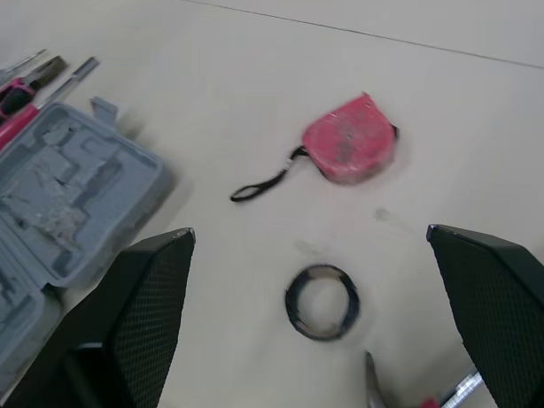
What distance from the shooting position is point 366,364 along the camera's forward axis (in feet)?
0.575

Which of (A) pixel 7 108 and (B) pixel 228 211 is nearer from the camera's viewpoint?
(B) pixel 228 211

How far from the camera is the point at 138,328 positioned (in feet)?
0.210

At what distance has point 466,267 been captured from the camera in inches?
3.27

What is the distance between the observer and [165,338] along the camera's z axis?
0.077 meters

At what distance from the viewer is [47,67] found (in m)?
0.434

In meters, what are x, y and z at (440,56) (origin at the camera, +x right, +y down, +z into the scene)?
(0.134, -0.117, 0.271)

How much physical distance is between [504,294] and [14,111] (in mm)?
515

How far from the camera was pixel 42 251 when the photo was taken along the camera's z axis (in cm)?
27.7

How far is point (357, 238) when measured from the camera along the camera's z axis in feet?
0.727

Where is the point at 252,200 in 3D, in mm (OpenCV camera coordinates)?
(-15, -3, 259)

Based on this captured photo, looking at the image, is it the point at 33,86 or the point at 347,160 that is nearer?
the point at 347,160

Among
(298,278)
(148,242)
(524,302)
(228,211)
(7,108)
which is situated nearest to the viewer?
(524,302)

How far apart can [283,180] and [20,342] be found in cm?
21.1

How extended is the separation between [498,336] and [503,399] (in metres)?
0.012

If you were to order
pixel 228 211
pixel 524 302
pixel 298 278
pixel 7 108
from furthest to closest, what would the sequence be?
pixel 7 108 → pixel 228 211 → pixel 298 278 → pixel 524 302

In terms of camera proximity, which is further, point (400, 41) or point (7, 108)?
point (7, 108)

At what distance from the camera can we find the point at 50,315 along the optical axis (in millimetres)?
243

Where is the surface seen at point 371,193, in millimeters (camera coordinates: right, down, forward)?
(68, -7, 234)

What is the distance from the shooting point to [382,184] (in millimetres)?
235

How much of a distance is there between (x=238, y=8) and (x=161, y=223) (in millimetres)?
274

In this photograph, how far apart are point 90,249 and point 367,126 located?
225 mm
